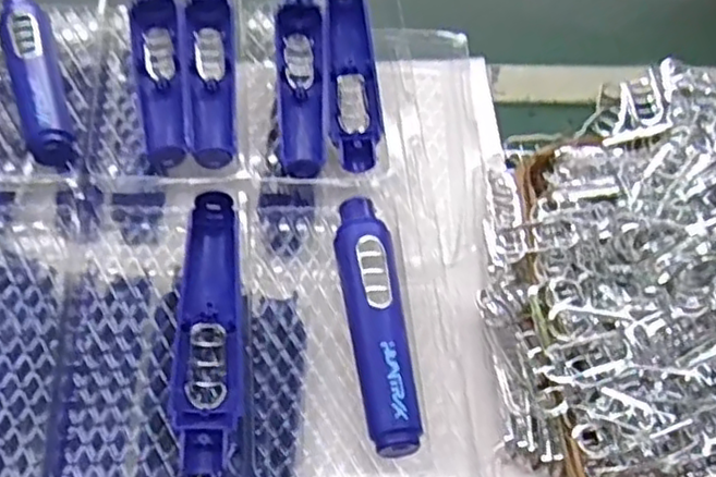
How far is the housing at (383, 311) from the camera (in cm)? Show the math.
Edge pixels: (355, 197), (401, 456)
True size ≈ 16.6 cm
Size in pixels = sqrt((401 - 355)^2 + (456 - 197)^2) = 263 px
Focal length ≈ 730 px
Distance = focal length * true size / size in pixels = 730 * 16.6 / 263 = 46.1 cm
